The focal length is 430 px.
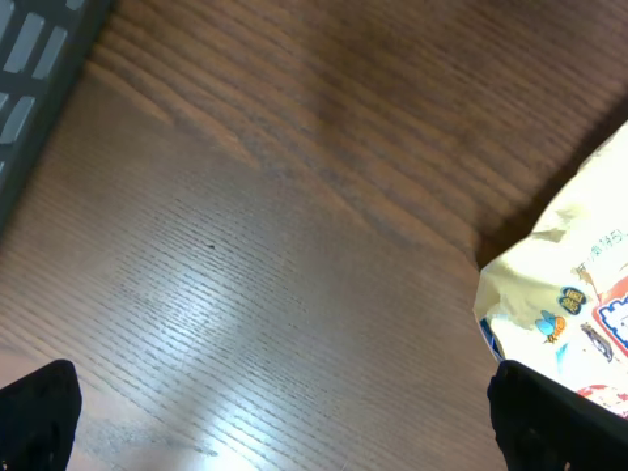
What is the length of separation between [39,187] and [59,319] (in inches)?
3.40

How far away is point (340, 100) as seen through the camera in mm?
246

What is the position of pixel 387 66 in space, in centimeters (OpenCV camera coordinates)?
(4.1, -9.6, 24.4)

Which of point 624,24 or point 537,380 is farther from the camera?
point 624,24

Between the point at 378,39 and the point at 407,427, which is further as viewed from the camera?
the point at 407,427

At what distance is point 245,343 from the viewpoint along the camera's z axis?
26.8 centimetres

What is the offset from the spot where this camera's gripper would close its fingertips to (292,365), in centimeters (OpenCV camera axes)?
(-0.6, 4.9, 17.6)

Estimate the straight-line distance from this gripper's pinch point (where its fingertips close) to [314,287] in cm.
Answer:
16.9

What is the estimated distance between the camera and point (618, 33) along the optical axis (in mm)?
244

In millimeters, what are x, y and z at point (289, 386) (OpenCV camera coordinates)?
(-16, 97, 273)

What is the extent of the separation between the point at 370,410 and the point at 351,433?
21 mm

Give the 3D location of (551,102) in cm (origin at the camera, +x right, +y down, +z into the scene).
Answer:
(13.3, -7.5, 24.9)

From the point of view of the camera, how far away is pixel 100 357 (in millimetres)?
268

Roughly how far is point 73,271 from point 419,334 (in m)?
0.222

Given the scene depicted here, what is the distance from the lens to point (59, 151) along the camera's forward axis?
24.7 cm

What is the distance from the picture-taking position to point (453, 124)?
25.0 cm

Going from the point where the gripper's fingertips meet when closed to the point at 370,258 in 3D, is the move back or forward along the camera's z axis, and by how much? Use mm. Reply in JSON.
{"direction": "forward", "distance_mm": 166}

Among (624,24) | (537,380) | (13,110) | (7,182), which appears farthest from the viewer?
(624,24)

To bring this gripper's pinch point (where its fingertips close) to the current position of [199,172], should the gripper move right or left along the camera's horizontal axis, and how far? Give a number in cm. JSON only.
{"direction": "left", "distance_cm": 6.1}

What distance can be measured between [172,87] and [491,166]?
7.55 inches

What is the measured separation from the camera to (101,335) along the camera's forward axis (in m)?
0.266

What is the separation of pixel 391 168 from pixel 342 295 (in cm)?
8.2

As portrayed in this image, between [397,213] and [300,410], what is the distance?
140 mm

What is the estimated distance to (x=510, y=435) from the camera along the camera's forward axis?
91 millimetres

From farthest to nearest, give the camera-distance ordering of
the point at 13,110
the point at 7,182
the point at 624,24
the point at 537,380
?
the point at 624,24, the point at 7,182, the point at 13,110, the point at 537,380

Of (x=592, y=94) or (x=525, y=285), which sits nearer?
(x=525, y=285)

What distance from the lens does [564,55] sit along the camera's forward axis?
246 mm
